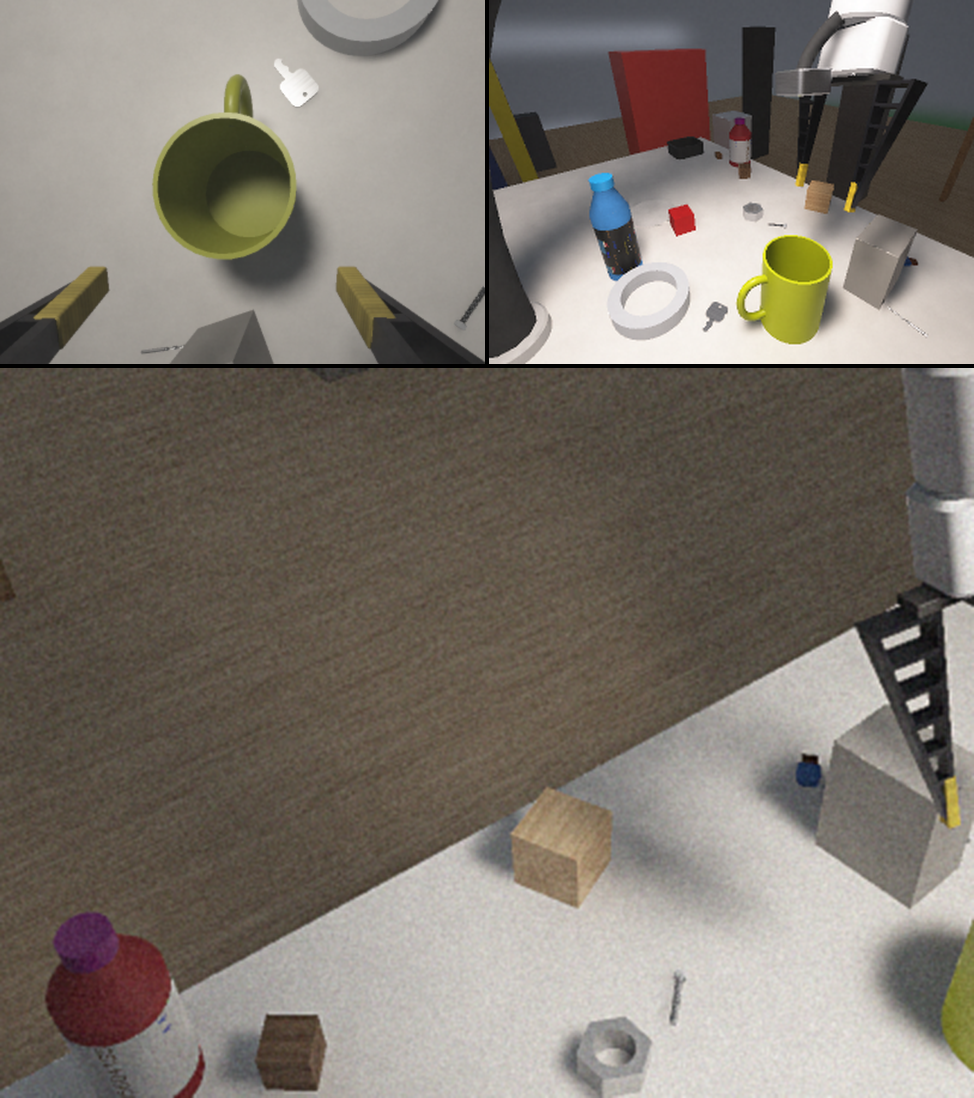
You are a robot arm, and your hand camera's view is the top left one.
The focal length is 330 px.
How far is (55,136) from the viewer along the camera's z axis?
31.7 cm

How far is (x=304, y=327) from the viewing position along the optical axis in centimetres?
26.7

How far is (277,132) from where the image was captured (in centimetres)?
28.4

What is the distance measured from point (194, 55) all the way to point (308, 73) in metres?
0.102

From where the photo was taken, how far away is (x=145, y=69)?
1.009 feet

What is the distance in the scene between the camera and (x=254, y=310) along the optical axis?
27.5 cm

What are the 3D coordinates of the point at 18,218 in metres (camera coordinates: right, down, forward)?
(-0.216, 0.036, 0.317)

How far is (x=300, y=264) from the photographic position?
272 millimetres

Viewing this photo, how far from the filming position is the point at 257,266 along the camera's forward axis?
0.277 metres

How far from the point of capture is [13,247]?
0.315m

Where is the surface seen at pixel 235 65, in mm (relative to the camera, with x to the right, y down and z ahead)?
(-6, -102, 295)

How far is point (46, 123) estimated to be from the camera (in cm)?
32.0

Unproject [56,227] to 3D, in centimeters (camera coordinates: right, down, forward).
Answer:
(-17.5, 4.4, 30.9)
